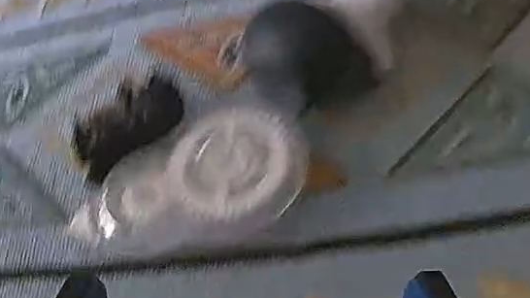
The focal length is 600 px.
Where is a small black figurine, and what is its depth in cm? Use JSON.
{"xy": [144, 114], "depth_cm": 20.2}
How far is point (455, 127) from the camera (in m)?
0.19
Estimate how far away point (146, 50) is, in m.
0.25
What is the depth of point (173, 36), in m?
0.25
